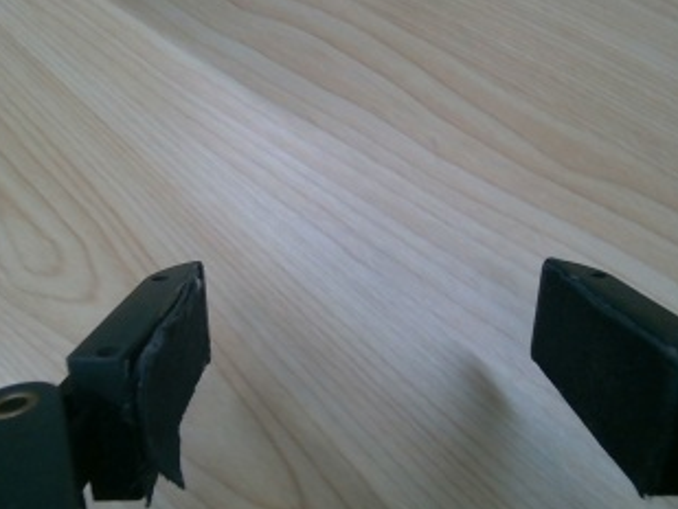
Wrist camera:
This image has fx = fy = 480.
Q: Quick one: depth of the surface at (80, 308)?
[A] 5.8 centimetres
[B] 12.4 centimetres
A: B
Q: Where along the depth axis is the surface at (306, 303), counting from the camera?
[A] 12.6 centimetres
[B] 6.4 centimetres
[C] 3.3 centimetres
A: A
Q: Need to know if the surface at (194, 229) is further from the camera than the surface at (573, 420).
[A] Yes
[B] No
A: A
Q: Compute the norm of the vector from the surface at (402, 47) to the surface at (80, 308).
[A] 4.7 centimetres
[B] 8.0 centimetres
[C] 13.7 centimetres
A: C
